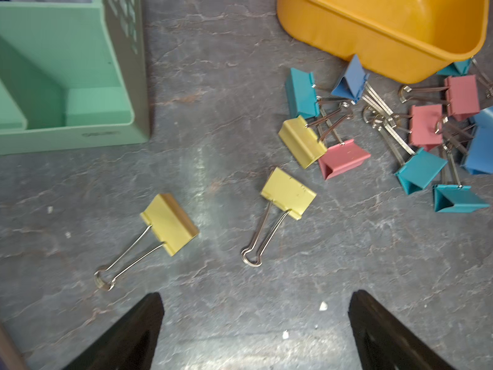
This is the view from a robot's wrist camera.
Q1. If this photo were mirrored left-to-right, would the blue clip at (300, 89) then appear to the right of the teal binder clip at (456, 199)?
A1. yes

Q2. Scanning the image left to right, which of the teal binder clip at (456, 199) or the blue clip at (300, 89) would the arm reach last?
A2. the teal binder clip

